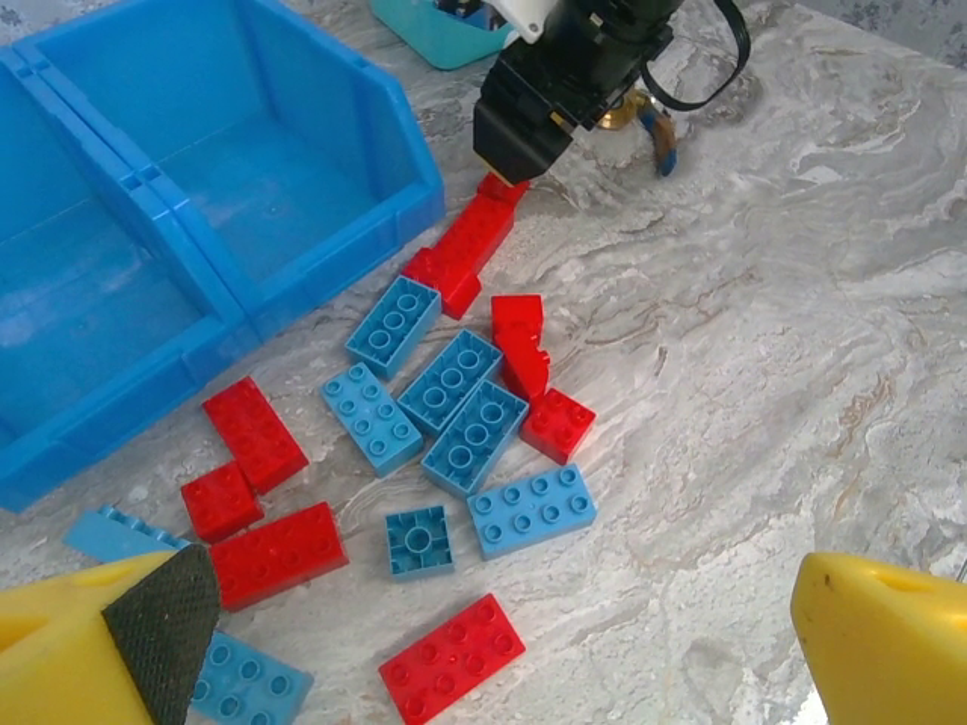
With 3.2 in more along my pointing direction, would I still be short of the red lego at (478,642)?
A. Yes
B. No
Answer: A
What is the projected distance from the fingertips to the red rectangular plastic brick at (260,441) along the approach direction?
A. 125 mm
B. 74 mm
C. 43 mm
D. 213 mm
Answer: D
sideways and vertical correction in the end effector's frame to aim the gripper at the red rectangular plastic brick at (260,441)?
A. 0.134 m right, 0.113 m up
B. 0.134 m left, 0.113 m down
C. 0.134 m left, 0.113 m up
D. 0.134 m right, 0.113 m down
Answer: B
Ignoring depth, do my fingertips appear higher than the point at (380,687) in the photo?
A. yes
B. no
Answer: A
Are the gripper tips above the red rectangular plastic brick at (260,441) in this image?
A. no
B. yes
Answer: A
